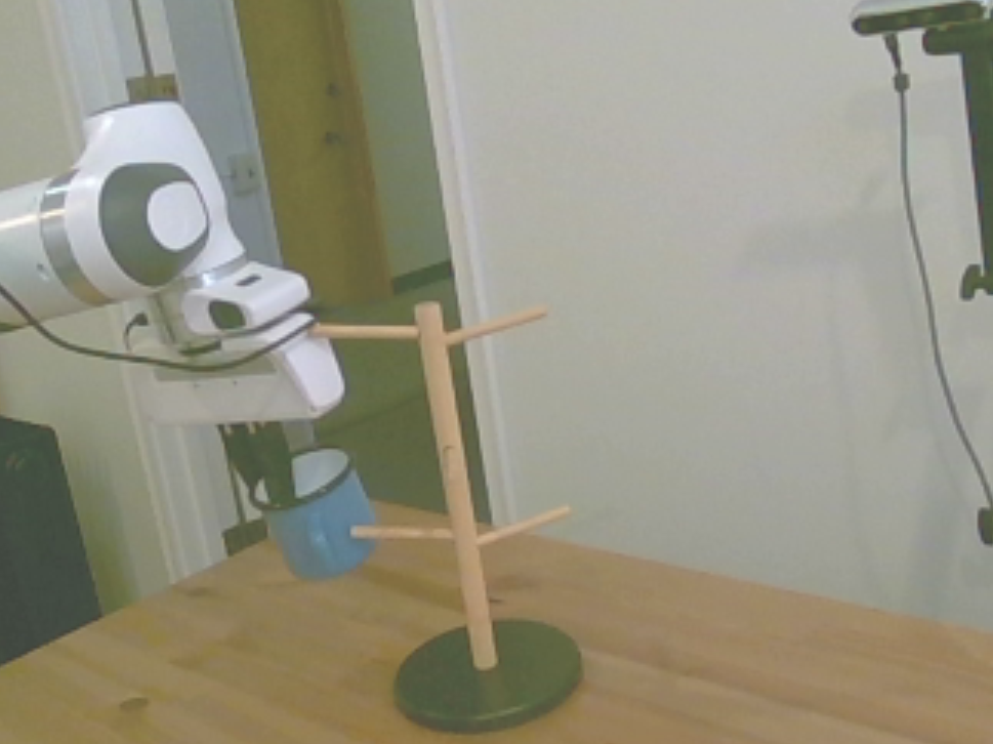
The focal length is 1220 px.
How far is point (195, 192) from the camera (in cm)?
86.2
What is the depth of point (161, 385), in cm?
98.6
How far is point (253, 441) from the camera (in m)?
0.966
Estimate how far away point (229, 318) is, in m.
0.890
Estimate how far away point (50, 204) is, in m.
0.803
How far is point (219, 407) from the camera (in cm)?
95.9
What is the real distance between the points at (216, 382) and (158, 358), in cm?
6.2
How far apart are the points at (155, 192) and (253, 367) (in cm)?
16.5
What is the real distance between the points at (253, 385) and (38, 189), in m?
0.210
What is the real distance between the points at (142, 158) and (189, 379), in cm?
19.8
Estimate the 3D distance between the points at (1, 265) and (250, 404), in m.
0.209
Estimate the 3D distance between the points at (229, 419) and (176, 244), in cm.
19.2
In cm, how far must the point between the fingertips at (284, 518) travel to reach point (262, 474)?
4.7
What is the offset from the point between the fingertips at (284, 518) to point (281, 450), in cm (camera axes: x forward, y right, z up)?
-2.3, 0.2, 5.7
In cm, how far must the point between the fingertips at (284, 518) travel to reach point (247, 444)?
7.4
